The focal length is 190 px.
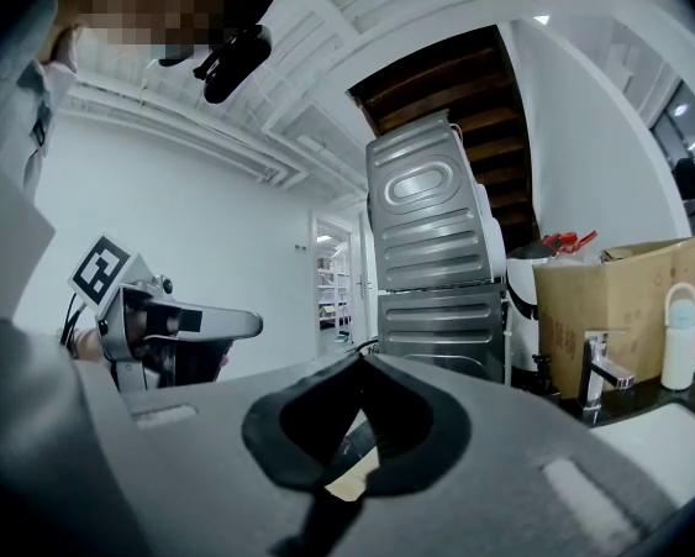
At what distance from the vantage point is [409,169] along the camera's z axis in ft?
2.509

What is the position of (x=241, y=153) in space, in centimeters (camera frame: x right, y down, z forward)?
(-112.5, -127.4, 156.3)

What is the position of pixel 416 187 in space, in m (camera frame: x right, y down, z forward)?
(0.308, -0.407, 0.744)

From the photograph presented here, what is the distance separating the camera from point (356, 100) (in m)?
1.189

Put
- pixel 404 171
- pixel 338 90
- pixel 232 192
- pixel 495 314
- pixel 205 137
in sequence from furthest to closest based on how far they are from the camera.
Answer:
pixel 232 192 > pixel 205 137 > pixel 338 90 > pixel 404 171 > pixel 495 314

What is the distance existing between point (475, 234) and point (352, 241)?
2612 mm

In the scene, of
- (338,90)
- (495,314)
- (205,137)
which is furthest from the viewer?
(205,137)

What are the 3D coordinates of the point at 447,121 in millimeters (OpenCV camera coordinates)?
(469, -735, 639)

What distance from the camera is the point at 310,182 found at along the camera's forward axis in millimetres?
2474

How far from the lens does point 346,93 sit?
1.090 meters

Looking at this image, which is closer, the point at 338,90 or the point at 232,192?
the point at 338,90

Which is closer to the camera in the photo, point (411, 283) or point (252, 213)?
point (411, 283)

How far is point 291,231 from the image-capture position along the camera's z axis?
7.608ft

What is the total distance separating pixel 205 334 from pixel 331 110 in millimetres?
1866

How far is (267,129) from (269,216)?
1014 mm

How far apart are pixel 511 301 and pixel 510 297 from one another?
40 millimetres

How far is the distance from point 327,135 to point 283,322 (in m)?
2.201

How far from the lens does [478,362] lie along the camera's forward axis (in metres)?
0.577

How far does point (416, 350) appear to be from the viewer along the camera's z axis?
2.386 ft

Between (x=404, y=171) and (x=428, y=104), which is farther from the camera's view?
(x=428, y=104)

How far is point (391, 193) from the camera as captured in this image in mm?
821

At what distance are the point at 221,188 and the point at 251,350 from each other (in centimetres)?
177.1

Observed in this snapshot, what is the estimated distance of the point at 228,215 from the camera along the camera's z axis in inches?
69.26
